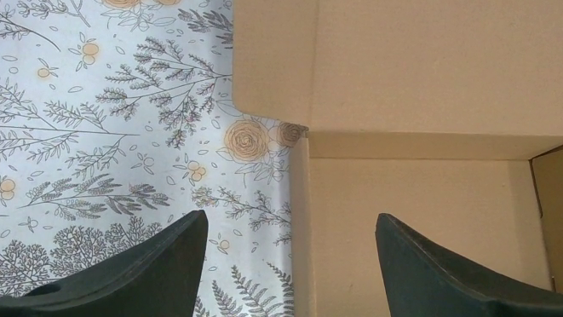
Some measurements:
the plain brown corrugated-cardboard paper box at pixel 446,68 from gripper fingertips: 20 centimetres.
